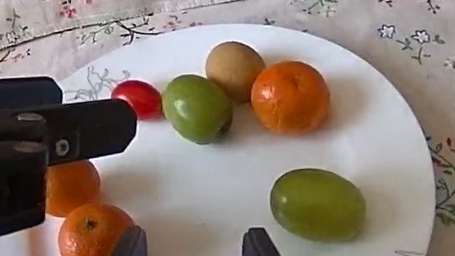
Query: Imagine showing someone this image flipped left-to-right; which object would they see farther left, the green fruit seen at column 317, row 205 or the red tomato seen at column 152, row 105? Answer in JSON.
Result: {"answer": "the green fruit"}
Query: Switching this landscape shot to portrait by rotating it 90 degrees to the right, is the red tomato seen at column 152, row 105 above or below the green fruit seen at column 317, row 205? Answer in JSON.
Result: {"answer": "above"}
